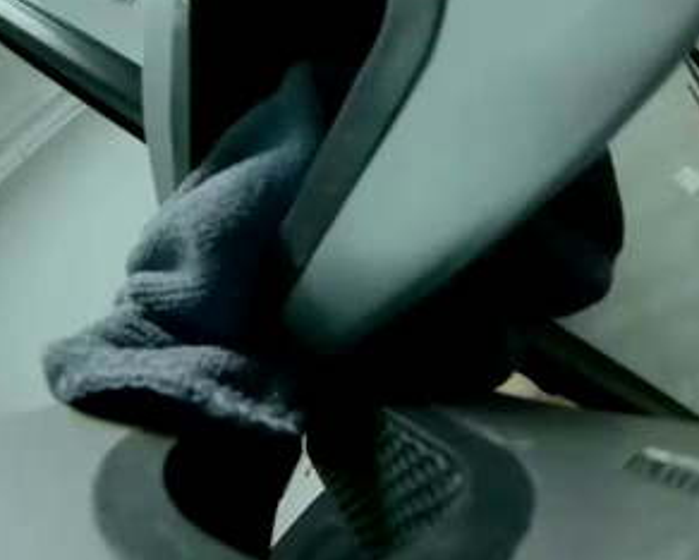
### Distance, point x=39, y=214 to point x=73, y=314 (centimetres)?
56 centimetres

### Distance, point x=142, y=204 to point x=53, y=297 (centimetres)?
66 centimetres

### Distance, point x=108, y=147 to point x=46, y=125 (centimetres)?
37 centimetres

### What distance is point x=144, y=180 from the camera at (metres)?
1.71 metres

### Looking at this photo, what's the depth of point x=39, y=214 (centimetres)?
142 centimetres

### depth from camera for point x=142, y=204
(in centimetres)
169 centimetres

